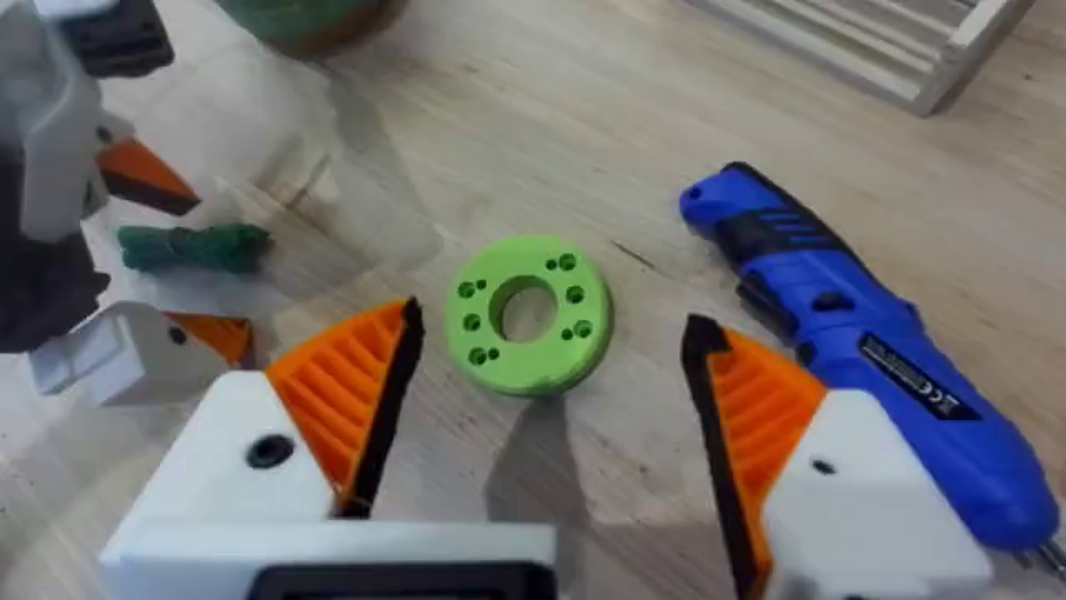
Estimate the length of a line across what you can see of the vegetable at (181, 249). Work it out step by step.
Real span ≈ 9.4 cm
Edge pixels: (122, 249), (268, 249)
Span in the image = 268 − 122 = 146 px
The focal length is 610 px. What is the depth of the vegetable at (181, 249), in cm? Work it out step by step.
Distance from the camera = focal length × real span / span in the image = 610 × 9.4 / 146 = 39.3 cm
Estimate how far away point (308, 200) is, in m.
0.400
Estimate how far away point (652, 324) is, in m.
0.324
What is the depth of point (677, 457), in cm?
29.9
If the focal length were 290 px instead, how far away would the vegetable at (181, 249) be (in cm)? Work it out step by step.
Distance from the camera = focal length × real span / span in the image = 290 × 9.4 / 146 = 18.7 cm
